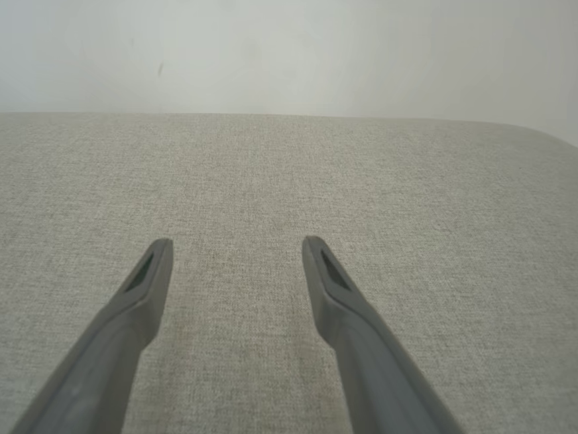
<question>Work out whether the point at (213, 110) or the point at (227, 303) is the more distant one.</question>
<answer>The point at (213, 110) is more distant.</answer>
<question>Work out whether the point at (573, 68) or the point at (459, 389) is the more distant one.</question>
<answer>The point at (573, 68) is more distant.</answer>
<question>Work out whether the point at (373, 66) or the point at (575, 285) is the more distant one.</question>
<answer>The point at (373, 66) is more distant.</answer>
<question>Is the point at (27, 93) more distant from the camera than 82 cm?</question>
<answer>no</answer>
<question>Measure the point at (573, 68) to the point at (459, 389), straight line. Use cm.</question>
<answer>Around 56.3 cm.</answer>
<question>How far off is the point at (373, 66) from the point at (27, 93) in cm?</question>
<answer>~50.5 cm</answer>
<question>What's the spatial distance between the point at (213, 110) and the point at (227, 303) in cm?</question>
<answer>I get 40.4 cm.</answer>
